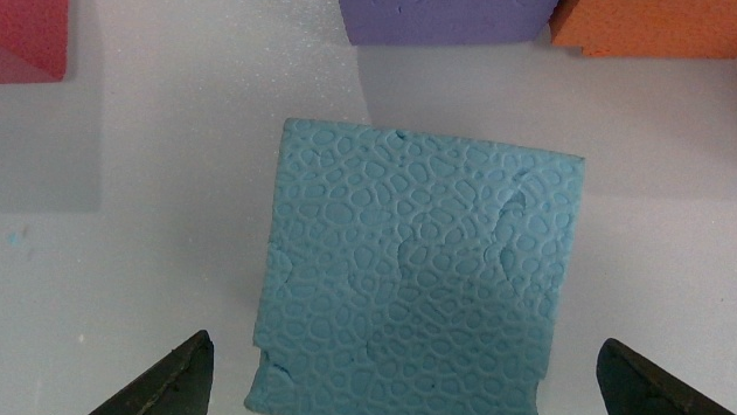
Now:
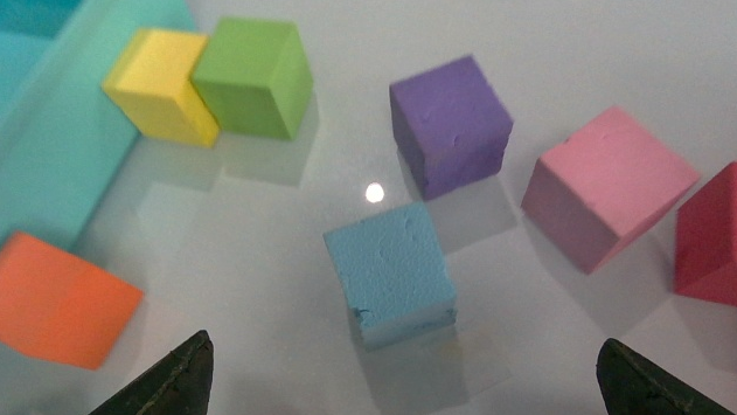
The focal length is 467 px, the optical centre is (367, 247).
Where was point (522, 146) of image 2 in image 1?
out of view
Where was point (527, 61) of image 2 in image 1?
out of view
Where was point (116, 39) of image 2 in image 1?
out of view
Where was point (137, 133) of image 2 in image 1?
out of view
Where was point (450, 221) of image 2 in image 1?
out of view
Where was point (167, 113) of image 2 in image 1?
out of view
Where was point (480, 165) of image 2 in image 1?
out of view
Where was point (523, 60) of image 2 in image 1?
out of view
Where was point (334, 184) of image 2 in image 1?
out of view
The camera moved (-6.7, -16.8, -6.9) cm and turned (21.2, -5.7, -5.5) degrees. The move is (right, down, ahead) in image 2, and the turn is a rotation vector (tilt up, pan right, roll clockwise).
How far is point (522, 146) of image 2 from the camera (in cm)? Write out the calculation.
Same point in image 1: out of view, so can't triangulate
Depth by eye ≈ 33.8 cm
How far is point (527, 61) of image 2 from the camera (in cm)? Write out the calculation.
Same point in image 1: out of view, so can't triangulate
Depth by eye ≈ 37.2 cm
